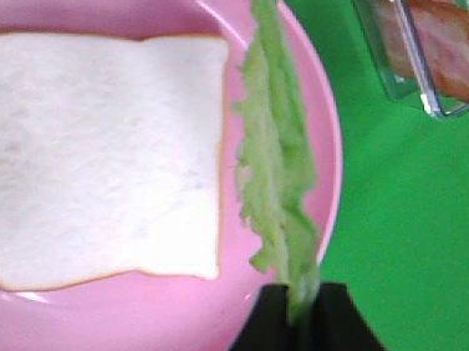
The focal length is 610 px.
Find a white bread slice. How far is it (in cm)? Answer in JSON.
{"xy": [60, 153], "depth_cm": 23.9}
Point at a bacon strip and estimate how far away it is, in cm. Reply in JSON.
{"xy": [444, 26], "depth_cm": 24.6}
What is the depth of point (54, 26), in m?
0.249
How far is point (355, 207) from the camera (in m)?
0.327
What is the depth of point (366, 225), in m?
0.331
